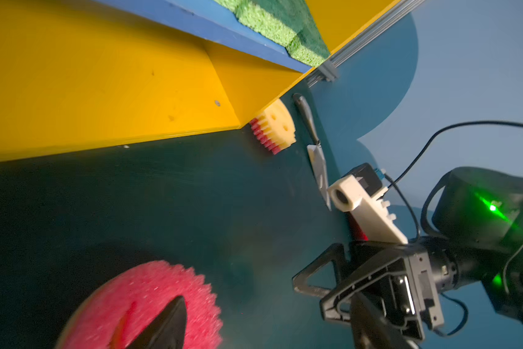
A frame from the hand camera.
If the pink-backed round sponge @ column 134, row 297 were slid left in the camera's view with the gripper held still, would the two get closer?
no
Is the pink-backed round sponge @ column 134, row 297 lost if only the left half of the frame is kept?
no
